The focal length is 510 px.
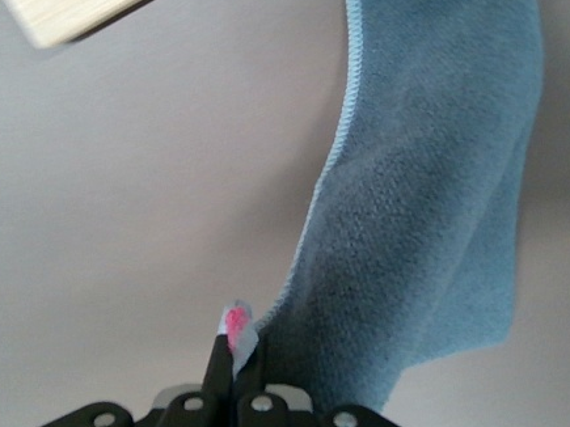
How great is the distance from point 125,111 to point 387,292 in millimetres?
152

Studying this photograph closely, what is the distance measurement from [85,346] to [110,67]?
173 mm

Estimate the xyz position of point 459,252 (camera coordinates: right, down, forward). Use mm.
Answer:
(67, 15, 197)

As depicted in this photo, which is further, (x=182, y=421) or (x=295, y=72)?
(x=295, y=72)

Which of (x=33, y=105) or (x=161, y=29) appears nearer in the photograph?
(x=161, y=29)

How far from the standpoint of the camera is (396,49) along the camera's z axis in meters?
0.213

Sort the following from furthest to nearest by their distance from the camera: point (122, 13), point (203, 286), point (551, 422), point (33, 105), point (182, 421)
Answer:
point (551, 422)
point (203, 286)
point (33, 105)
point (122, 13)
point (182, 421)

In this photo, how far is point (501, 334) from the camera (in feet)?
0.939

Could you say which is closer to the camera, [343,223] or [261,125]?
[343,223]

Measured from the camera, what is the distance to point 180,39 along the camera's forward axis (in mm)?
226

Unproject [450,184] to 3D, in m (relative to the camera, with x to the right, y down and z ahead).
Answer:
(0.064, -0.012, 0.198)

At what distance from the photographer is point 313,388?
0.525 ft

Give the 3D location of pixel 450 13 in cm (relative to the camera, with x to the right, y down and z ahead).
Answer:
(7.0, -8.5, 21.1)

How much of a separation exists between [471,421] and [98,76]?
11.36 inches

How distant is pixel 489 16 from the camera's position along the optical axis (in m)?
0.209

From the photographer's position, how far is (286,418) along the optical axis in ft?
0.380

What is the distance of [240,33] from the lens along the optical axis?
22.4cm

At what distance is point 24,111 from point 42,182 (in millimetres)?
38

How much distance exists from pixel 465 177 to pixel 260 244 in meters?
0.114

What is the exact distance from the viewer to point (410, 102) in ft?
0.678

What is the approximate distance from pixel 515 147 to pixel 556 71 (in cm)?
3.7

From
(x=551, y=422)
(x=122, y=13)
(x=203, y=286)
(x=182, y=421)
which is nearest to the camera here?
(x=182, y=421)

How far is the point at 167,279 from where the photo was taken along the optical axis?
0.285m
